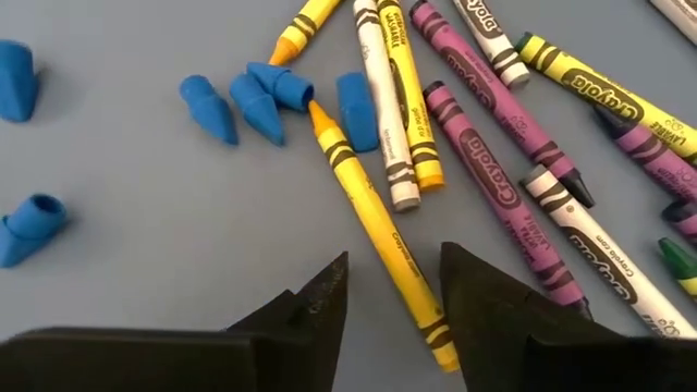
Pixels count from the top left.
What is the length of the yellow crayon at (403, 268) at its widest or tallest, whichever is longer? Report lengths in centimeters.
9.3cm.
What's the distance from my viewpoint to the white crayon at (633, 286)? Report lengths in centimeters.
10.3cm.
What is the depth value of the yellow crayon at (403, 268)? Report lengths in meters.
0.104m.
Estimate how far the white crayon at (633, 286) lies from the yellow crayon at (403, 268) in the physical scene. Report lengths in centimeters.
6.8cm.
